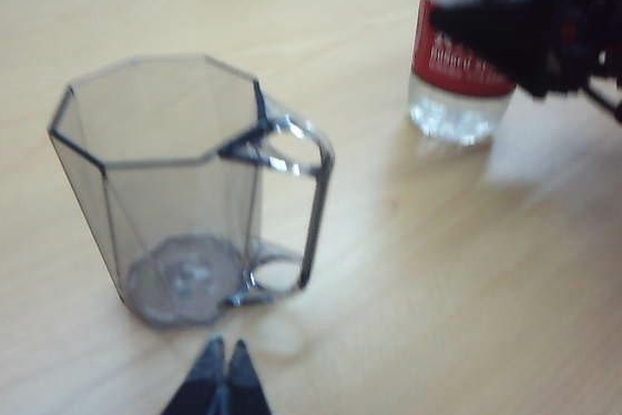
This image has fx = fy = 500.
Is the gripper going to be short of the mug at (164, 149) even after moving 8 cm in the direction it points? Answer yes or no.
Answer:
Yes
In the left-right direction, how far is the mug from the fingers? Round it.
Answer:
Left: 5 cm
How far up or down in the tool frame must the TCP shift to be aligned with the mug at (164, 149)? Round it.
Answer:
Down: 3 cm
